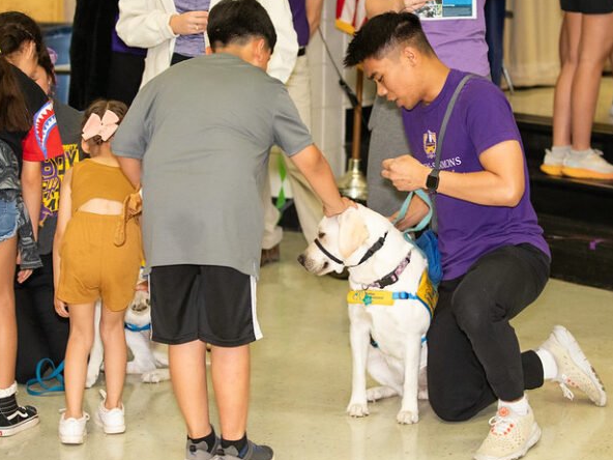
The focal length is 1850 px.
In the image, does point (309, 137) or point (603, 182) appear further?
point (603, 182)

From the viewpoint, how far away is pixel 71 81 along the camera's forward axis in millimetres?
8579

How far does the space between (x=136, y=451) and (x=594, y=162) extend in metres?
3.94

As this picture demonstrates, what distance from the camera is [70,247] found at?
5.54 metres

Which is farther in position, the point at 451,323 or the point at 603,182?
the point at 603,182

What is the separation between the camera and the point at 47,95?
587cm

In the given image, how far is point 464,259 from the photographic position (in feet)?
18.9

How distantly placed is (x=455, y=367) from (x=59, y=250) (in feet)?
4.22

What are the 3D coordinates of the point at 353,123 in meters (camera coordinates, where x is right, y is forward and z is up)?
(0.26, 10.16, 0.58)

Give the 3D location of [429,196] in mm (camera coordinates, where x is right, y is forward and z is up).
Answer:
(396, 5972, 109)

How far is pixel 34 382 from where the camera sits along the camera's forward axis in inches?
256

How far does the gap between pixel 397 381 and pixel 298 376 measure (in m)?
0.56

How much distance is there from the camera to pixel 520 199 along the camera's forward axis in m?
5.56

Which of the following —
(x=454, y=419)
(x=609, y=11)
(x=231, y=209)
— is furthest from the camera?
(x=609, y=11)

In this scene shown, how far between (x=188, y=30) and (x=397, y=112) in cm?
82

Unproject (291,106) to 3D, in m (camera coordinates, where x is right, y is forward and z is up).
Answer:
(-0.04, 5.09, 0.34)

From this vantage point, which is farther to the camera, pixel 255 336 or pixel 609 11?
pixel 609 11

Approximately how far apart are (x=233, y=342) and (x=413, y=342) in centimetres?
91

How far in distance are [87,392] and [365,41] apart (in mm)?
1719

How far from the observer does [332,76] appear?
10.0m

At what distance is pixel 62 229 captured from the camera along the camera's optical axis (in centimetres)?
575

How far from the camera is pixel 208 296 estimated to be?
5075mm

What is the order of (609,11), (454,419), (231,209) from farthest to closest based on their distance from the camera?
(609,11) > (454,419) > (231,209)
